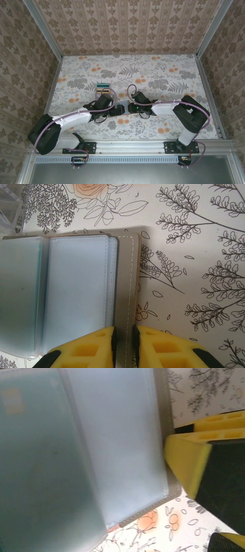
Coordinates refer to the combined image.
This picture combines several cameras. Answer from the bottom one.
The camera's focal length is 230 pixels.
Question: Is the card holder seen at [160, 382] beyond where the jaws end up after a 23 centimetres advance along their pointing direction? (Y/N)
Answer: N

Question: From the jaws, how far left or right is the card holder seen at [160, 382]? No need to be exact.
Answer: Right: 4 centimetres

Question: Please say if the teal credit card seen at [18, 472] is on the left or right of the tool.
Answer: Left

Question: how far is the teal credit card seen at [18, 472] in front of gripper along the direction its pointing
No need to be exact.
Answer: 2 centimetres

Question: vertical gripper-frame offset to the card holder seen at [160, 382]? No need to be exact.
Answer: Up: 5 centimetres

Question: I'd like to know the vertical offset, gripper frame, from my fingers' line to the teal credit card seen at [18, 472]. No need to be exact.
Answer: Up: 2 centimetres

